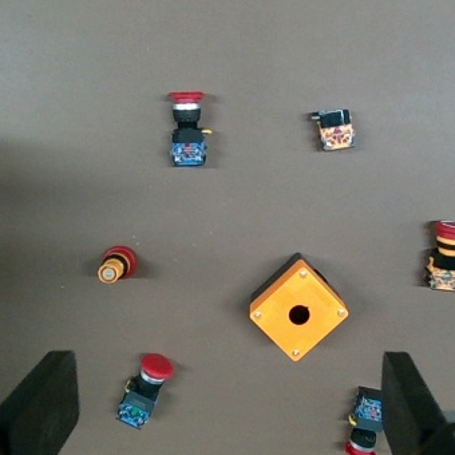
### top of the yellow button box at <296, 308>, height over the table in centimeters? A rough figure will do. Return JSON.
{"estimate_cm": 6}

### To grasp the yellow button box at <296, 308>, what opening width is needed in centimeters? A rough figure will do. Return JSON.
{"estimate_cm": 8}

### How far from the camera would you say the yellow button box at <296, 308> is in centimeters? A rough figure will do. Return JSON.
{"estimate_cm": 55}

